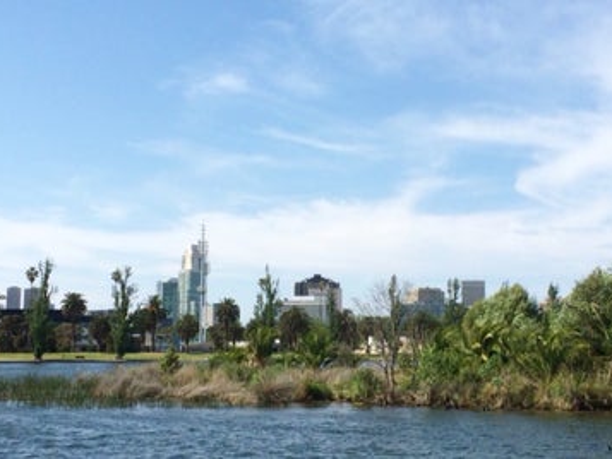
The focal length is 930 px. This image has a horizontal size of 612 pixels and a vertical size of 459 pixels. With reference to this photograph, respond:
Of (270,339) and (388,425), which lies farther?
(270,339)

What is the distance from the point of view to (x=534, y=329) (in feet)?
164

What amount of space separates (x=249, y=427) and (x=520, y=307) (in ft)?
82.9

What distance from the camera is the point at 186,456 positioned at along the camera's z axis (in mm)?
30992

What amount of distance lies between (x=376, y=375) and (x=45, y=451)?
77.0 feet

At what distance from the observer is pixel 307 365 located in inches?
2385

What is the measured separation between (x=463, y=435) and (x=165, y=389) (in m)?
23.7

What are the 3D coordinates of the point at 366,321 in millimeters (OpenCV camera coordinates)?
(3745, 5700, 57460)

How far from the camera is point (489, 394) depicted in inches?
1830

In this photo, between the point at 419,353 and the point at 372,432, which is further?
the point at 419,353

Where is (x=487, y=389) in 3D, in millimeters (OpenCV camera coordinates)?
(9219, 8123, 46612)

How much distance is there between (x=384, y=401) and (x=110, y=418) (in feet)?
48.0

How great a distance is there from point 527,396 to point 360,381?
9463 millimetres

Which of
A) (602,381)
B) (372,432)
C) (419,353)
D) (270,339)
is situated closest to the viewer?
(372,432)

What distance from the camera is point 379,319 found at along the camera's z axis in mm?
52532

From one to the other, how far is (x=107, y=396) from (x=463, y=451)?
27.4 metres

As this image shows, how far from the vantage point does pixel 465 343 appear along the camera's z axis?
5166cm

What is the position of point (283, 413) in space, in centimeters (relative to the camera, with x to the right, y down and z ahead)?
(-109, 910, 4583)

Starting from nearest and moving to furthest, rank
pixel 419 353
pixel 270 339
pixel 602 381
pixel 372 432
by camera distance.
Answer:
pixel 372 432
pixel 602 381
pixel 419 353
pixel 270 339

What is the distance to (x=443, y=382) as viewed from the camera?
48.3m

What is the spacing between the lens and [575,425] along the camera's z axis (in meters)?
38.0

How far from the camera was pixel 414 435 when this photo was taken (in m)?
35.7
